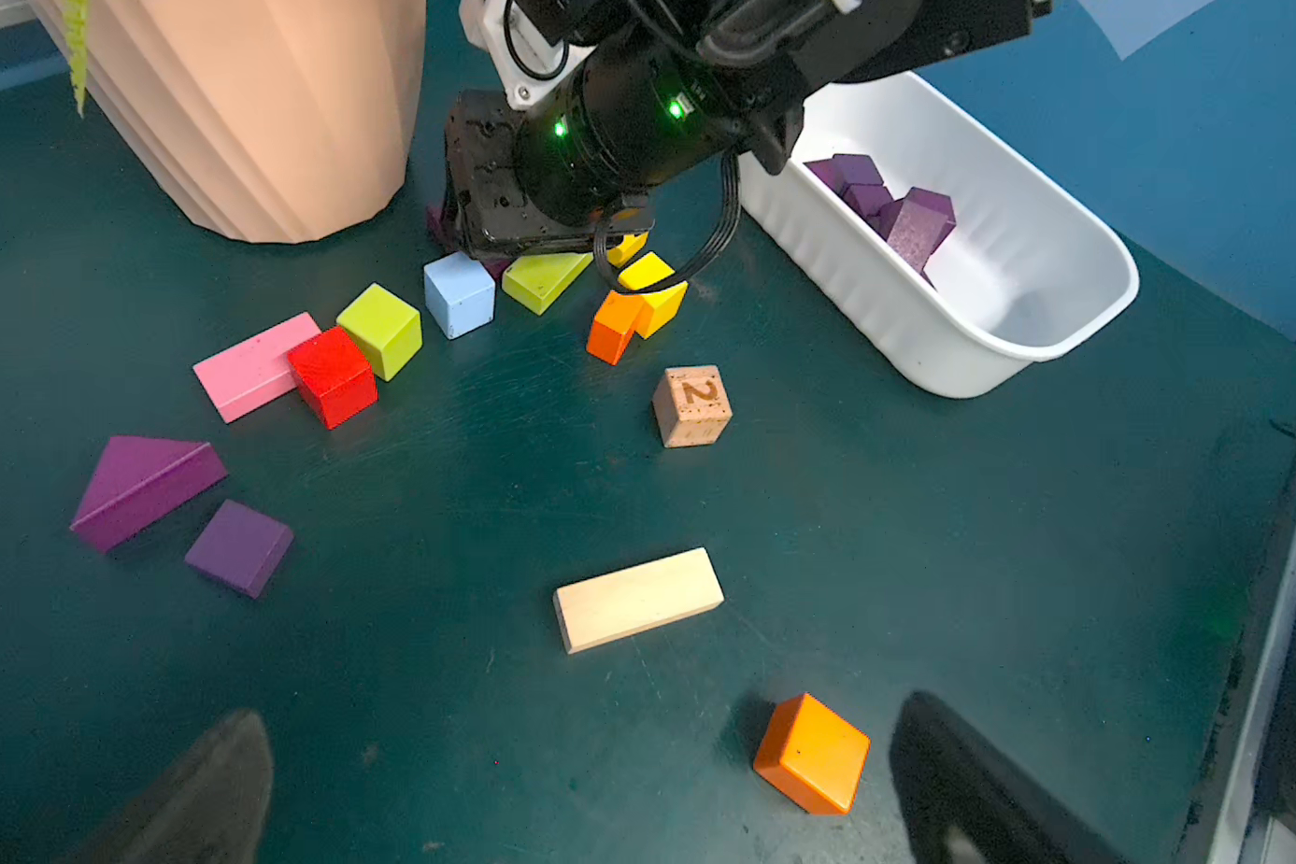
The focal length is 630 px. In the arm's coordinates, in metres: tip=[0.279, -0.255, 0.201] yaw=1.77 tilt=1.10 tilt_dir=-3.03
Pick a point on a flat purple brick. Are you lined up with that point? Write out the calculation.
Flat purple brick: pixel (242, 546)
Going straight down, the gripper lands at: (499, 798)
Offset right in the image ≈ -0.114 m
Offset up in the image ≈ 0.082 m
Image right, in the arm's axes = (cos(yaw), sin(yaw)) = (cos(1.77), sin(1.77)) = (-0.198, 0.980)
Image up, in the arm's axes = (-sin(yaw), cos(yaw)) = (-0.980, -0.198)
Move = offset right × image right + offset up × image up = -0.114 × (-0.198, 0.980) + 0.082 × (-0.980, -0.198) = (-0.058, -0.128) m
Goal = tip + move = (0.279, -0.255) + (-0.058, -0.128) = (0.221, -0.383) m
Distance to move = √((-0.058)² + (-0.128)²) = 0.141 m
Lined up (within 0.02 m)? 0.141 ≥ 0.02, so no
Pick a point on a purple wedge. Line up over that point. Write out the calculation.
Purple wedge: pixel (144, 488)
Going straight down, the gripper lands at: (499, 798)
Offset right in the image ≈ -0.156 m
Offset up in the image ≈ 0.100 m
Image right, in the arm's axes = (cos(yaw), sin(yaw)) = (cos(1.77), sin(1.77)) = (-0.198, 0.980)
Image up, in the arm's axes = (-sin(yaw), cos(yaw)) = (-0.980, -0.198)
Move = offset right × image right + offset up × image up = -0.156 × (-0.198, 0.980) + 0.100 × (-0.980, -0.198) = (-0.067, -0.173) m
Goal = tip + move = (0.279, -0.255) + (-0.067, -0.173) = (0.212, -0.428) m
Distance to move = √((-0.067)² + (-0.173)²) = 0.186 m
Lined up before the move (within 0.02 m)? 0.186 ≥ 0.02, so no
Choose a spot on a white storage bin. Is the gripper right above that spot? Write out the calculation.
White storage bin: pixel (952, 350)
Going straight down, the gripper lands at: (499, 798)
Offset right in the image ≈ 0.237 m
Offset up in the image ≈ 0.193 m
Image right, in the arm's axes = (cos(yaw), sin(yaw)) = (cos(1.77), sin(1.77)) = (-0.198, 0.980)
Image up, in the arm's axes = (-sin(yaw), cos(yaw)) = (-0.980, -0.198)
Move = offset right × image right + offset up × image up = 0.237 × (-0.198, 0.980) + 0.193 × (-0.980, -0.198) = (-0.236, 0.194) m
Goal = tip + move = (0.279, -0.255) + (-0.236, 0.194) = (0.043, -0.061) m
Distance to move = √((-0.236)² + 0.194²) = 0.306 m
Lined up (within 0.02 m)? 0.306 ≥ 0.02, so no
